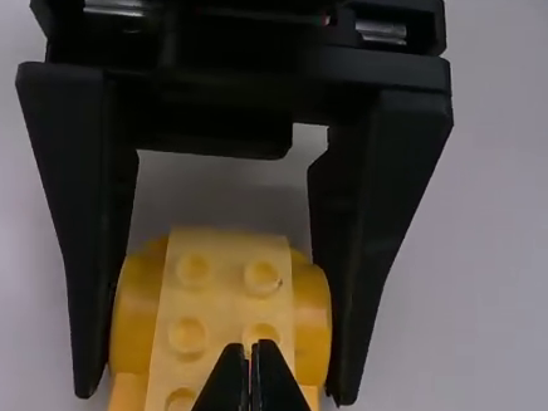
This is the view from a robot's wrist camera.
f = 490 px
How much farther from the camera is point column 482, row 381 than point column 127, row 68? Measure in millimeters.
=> 53mm
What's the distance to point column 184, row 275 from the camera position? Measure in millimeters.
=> 112mm
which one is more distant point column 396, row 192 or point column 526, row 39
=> point column 526, row 39
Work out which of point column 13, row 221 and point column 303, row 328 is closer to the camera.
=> point column 303, row 328
